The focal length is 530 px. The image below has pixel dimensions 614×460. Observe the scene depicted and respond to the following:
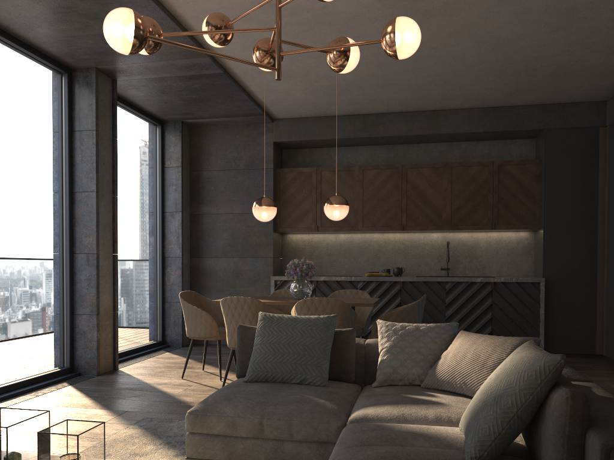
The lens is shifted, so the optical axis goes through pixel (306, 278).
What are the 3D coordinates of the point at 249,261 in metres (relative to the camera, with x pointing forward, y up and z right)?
(7.19, 0.23, -0.79)

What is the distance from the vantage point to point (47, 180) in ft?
16.1

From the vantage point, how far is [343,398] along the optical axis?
2919 millimetres

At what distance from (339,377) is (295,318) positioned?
1.50 ft

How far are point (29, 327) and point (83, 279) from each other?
27.8 inches

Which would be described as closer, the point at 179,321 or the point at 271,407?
the point at 271,407

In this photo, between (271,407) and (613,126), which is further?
(613,126)

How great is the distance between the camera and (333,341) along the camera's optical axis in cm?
333

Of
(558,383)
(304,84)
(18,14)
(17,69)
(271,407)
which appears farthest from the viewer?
(304,84)

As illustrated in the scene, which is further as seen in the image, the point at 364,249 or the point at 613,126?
the point at 364,249

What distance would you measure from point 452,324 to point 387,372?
55 centimetres

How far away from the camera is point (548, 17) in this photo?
4.19m

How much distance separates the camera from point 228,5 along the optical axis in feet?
13.1

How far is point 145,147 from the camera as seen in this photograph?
666cm

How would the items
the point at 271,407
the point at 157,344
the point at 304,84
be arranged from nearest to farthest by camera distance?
the point at 271,407
the point at 304,84
the point at 157,344

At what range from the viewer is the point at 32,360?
4.72 meters

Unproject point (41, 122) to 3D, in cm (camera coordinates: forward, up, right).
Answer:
(482, 142, -242)

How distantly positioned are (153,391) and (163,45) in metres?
3.01

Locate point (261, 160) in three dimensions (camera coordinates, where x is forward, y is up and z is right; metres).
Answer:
(7.12, 1.59, -0.61)

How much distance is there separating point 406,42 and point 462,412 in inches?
70.4

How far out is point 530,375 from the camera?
6.00 ft

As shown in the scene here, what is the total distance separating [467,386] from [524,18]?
123 inches

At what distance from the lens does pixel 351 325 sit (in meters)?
4.33
